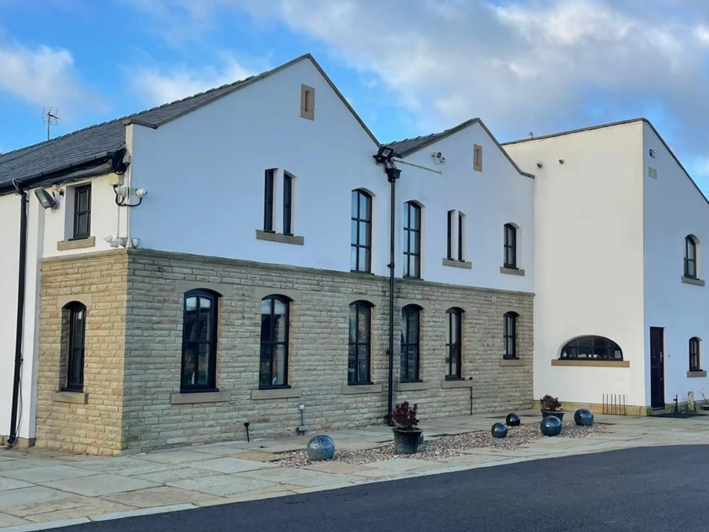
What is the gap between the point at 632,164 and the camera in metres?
21.5

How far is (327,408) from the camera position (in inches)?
682

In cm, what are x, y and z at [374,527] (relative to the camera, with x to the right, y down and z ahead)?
(20, 260, 815)

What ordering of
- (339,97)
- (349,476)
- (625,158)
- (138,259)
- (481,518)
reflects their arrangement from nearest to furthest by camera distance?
(481,518)
(349,476)
(138,259)
(339,97)
(625,158)

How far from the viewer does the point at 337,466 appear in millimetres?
12536

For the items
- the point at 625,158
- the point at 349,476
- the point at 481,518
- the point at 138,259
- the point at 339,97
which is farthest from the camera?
the point at 625,158

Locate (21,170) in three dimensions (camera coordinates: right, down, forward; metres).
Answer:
(-6.98, -2.00, 17.59)

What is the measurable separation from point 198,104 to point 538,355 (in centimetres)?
1259

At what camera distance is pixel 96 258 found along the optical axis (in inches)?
574

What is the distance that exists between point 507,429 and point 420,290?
182 inches

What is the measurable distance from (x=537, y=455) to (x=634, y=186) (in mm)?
10393

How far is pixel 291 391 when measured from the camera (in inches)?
650

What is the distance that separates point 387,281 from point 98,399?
7.17 metres

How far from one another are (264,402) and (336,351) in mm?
2204

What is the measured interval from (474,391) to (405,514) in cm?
1257

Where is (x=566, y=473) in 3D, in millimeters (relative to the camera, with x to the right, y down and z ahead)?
(3018, 2949, 11513)

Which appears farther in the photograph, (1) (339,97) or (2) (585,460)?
(1) (339,97)

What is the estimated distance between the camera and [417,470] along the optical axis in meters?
12.2

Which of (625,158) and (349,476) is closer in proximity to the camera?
(349,476)

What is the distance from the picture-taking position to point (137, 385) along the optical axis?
552 inches

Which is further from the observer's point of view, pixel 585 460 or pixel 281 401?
pixel 281 401

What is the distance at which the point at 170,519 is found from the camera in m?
8.90

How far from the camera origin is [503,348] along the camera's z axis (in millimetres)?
22310
